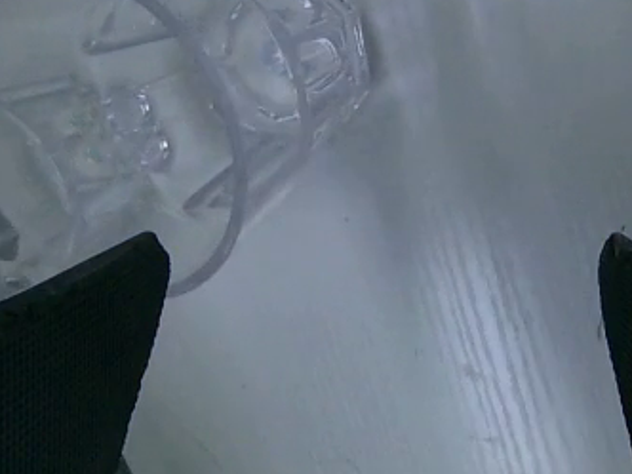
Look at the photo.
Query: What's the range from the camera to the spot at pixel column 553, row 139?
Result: It's roughly 0.215 m from the lens.
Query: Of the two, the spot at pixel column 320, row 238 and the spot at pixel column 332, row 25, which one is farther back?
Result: the spot at pixel column 320, row 238
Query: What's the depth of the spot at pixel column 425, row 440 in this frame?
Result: About 0.290 m.
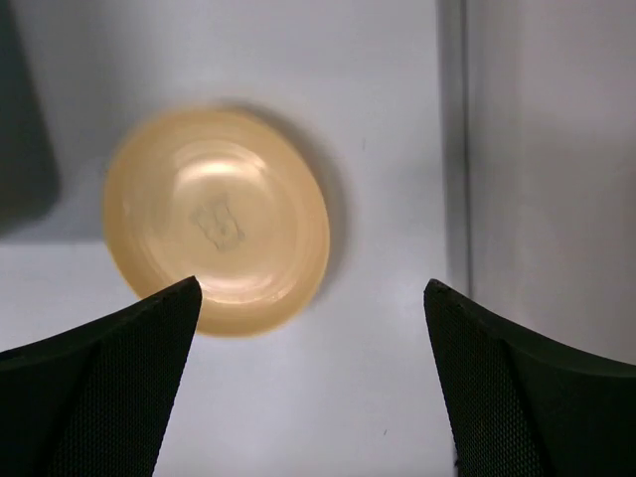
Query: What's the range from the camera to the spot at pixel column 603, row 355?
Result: It's roughly 0.330 m from the lens.
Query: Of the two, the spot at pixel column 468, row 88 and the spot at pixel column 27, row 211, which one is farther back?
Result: the spot at pixel column 27, row 211
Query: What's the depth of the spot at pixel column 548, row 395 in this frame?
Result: About 0.065 m.
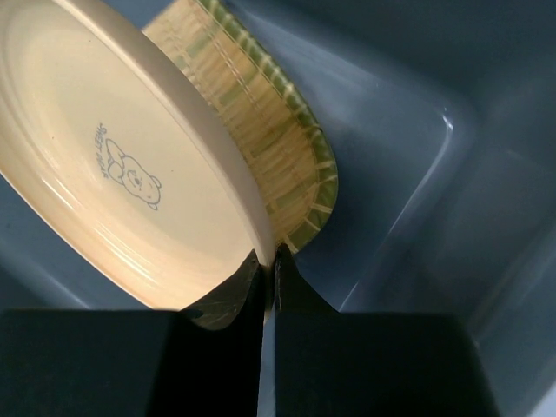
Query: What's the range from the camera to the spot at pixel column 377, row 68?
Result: It's roughly 0.238 m from the lens.
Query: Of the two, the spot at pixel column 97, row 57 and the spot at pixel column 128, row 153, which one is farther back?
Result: the spot at pixel column 128, row 153
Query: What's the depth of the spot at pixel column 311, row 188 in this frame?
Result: About 0.227 m.
